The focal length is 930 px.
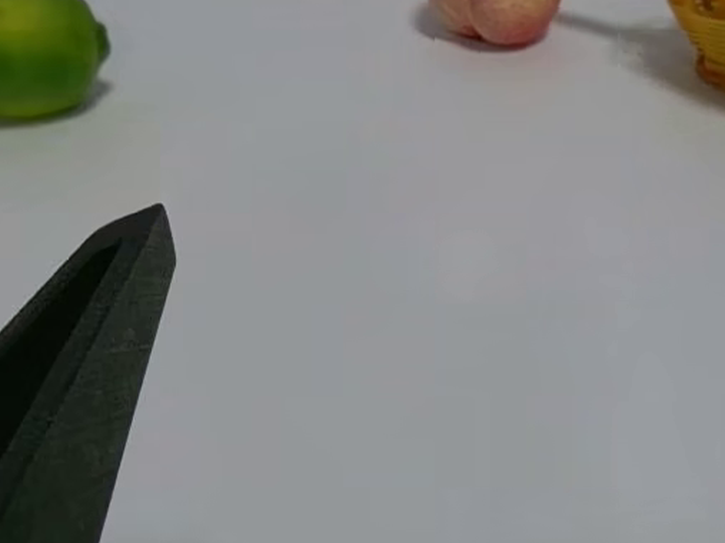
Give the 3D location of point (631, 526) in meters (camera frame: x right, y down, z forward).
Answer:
(0.074, 0.070, 0.248)

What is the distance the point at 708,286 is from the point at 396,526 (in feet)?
0.49

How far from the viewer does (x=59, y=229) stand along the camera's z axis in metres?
0.38

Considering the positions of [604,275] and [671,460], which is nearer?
[671,460]

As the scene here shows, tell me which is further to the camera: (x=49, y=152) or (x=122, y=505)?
(x=49, y=152)

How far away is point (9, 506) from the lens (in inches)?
3.03

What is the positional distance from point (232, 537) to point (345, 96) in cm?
25.8

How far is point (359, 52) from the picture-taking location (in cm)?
49.5

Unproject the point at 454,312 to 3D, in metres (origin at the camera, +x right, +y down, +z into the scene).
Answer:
(0.033, 0.014, 0.322)

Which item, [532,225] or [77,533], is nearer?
[77,533]

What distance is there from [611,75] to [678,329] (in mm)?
193

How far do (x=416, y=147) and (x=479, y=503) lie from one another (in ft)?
0.64

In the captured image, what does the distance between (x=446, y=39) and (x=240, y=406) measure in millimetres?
285

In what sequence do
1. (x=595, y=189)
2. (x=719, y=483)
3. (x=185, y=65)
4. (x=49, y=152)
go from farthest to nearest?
(x=185, y=65), (x=49, y=152), (x=595, y=189), (x=719, y=483)

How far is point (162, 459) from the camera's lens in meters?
0.28

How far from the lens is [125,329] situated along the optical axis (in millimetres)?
106

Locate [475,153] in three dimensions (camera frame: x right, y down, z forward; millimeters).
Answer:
(50, -52, 404)

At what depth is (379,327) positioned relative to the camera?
12.47 inches

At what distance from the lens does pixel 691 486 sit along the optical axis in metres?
0.26

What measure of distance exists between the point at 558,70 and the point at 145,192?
214 millimetres

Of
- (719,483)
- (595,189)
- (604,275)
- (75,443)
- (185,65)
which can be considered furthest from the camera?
(185,65)

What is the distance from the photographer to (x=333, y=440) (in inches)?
10.94

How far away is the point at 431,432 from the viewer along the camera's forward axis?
0.28 meters
